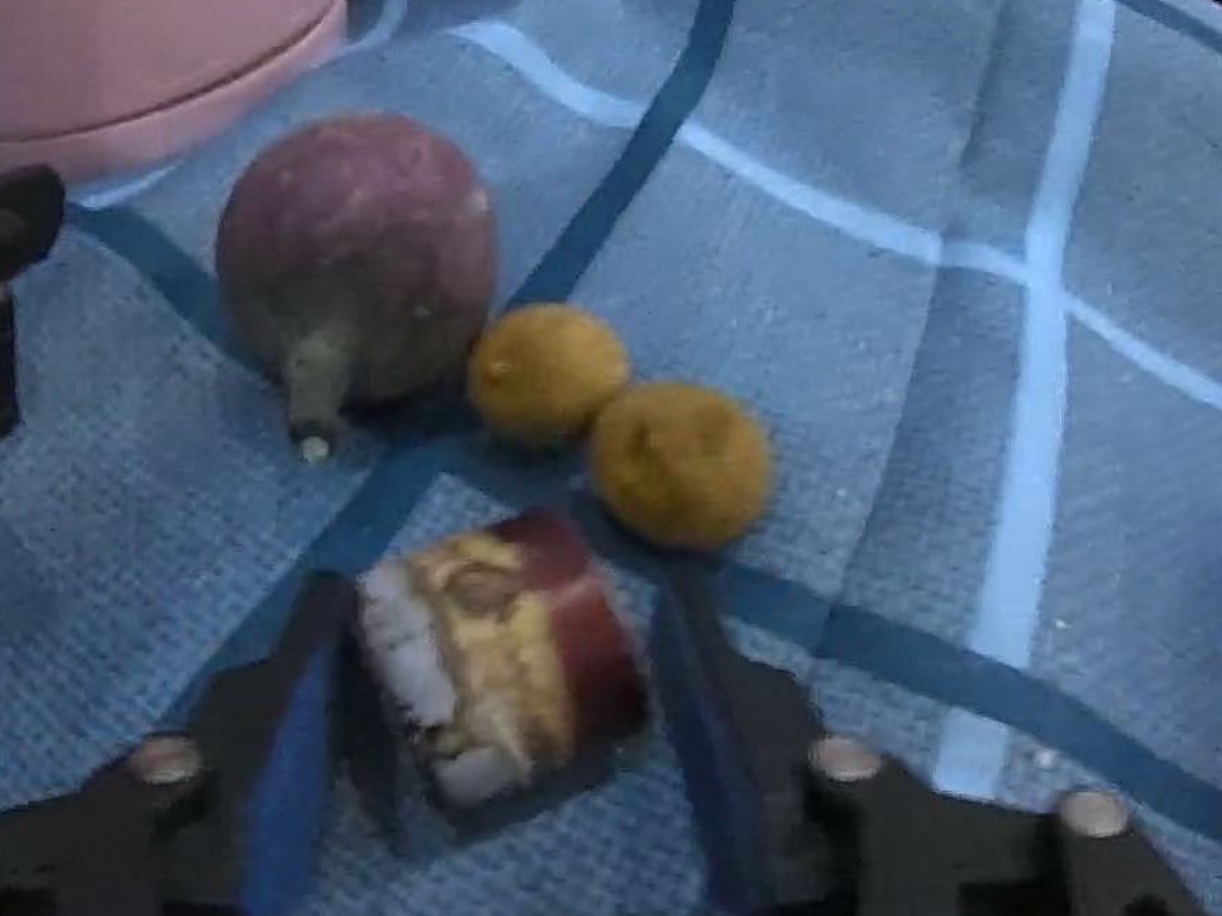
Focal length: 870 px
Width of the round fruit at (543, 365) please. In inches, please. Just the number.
0.9
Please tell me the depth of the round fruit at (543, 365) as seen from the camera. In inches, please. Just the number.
5.6
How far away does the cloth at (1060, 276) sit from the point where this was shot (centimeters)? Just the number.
18.0
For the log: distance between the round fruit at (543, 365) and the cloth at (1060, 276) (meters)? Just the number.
0.139
